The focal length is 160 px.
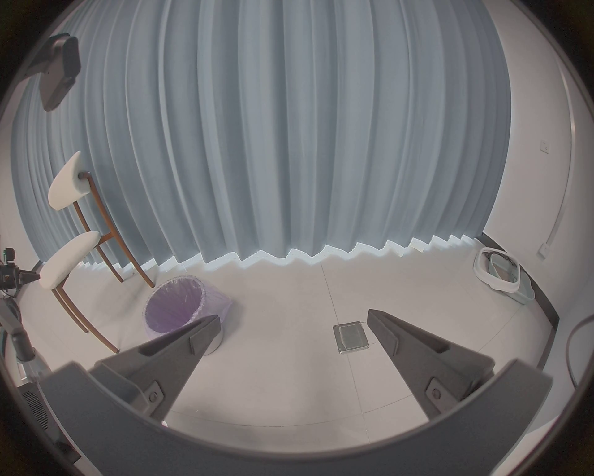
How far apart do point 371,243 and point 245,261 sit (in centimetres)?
76.4

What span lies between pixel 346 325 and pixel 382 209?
1.987 feet

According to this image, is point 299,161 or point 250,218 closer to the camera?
point 299,161

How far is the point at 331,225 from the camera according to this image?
33.98 inches

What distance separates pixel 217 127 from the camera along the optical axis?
49.5cm

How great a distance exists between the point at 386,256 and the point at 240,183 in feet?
2.97

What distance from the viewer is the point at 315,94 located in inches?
17.97

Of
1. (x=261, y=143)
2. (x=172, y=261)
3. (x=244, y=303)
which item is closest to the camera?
(x=261, y=143)

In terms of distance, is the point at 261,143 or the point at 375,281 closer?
the point at 261,143

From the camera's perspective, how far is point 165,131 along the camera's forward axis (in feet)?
1.50

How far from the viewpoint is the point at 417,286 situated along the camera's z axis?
2.251 feet

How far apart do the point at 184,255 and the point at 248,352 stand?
0.69 meters

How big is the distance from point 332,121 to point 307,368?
3.057 ft

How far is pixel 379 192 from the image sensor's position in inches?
29.12

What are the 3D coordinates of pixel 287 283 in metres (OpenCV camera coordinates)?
(-0.041, 0.222, 0.767)

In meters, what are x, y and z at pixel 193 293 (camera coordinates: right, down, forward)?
(-0.363, 0.193, 0.489)

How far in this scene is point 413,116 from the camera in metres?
0.49

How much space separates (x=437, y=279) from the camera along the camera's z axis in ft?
2.30

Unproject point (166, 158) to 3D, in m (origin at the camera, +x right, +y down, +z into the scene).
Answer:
(-0.630, -0.386, 0.587)

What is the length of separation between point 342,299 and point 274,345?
346 mm

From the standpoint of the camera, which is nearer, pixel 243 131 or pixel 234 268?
pixel 243 131

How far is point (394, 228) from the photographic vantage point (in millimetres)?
850

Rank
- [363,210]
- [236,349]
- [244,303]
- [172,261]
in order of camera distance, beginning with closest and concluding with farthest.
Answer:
[236,349] → [244,303] → [363,210] → [172,261]
